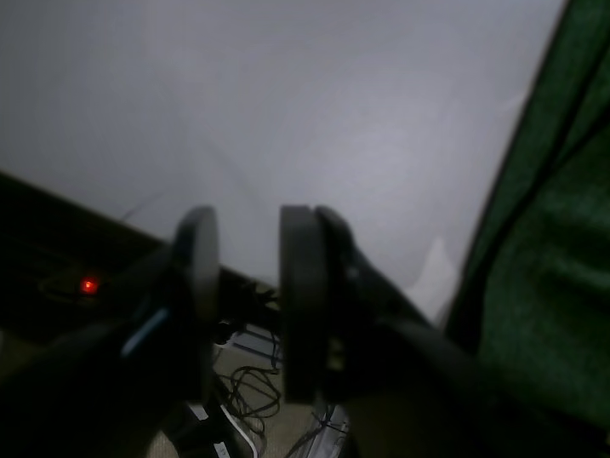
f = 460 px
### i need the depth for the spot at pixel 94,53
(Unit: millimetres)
around 141 mm

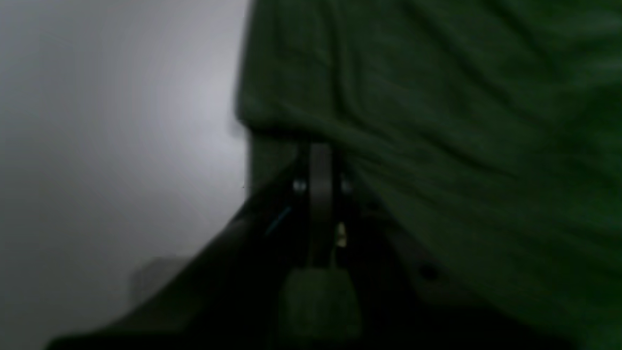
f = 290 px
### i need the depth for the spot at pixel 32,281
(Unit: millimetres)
around 186 mm

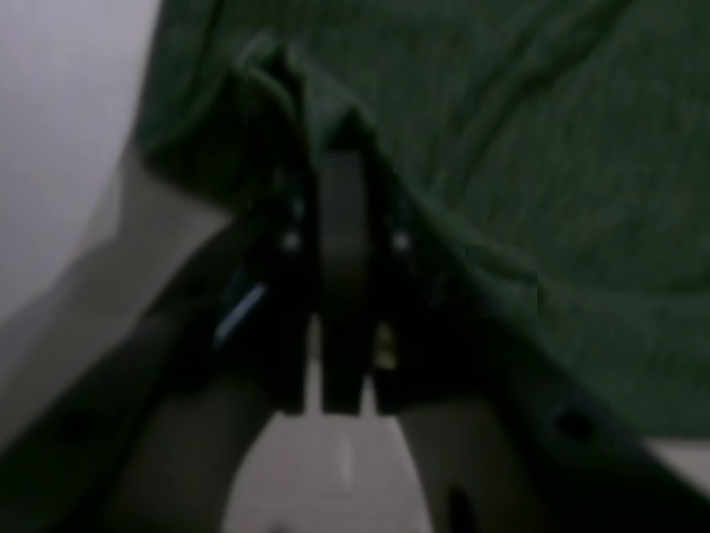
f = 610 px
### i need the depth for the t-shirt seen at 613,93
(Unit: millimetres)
around 195 mm

